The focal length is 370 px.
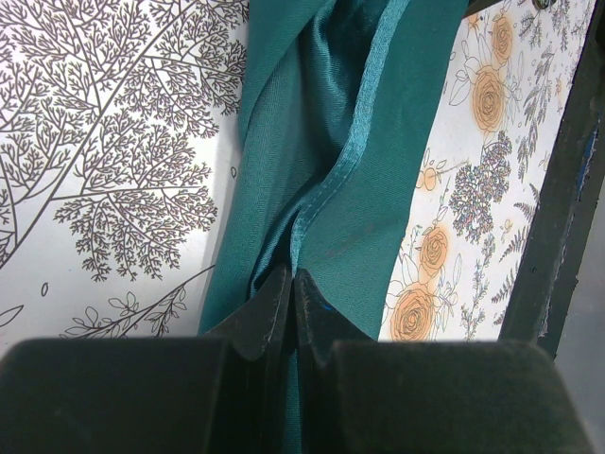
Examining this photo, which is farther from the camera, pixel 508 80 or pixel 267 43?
pixel 508 80

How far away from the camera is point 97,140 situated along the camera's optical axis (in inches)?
4.36

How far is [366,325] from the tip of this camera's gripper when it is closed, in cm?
4.5

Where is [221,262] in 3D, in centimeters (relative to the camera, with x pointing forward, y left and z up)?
(13.3, 2.6, -1.1)

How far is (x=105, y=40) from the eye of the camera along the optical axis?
4.29 inches

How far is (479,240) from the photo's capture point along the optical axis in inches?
9.76

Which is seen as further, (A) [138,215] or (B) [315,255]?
(B) [315,255]

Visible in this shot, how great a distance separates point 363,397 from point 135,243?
0.352 ft

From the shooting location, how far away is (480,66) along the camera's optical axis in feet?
0.744

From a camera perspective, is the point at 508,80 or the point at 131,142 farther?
the point at 508,80

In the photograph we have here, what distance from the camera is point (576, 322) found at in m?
0.382

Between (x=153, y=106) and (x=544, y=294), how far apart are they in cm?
34.8

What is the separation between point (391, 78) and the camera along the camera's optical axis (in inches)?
5.87

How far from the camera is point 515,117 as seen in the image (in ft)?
0.853

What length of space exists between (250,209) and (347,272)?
0.053 m

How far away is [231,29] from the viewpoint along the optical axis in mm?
131

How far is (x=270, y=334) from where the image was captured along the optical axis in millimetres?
80

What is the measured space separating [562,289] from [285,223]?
33.9cm

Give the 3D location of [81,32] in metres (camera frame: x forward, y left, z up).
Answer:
(0.105, 0.061, 0.057)

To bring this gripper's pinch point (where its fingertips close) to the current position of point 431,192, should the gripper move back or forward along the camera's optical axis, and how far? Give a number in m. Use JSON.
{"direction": "forward", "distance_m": 0.062}

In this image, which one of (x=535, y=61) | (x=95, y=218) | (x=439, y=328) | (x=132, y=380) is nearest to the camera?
(x=132, y=380)

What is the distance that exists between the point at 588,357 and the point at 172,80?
518mm

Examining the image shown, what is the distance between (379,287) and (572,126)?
11.02 inches

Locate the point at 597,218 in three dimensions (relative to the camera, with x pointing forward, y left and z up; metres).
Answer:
(0.385, -0.319, 0.012)

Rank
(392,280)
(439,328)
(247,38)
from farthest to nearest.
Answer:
(439,328)
(392,280)
(247,38)

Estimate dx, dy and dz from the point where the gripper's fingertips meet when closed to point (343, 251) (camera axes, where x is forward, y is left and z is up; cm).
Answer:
(0.5, -2.2, 0.9)

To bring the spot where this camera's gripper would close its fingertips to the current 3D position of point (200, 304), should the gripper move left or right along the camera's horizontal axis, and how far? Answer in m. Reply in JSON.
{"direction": "left", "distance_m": 0.033}
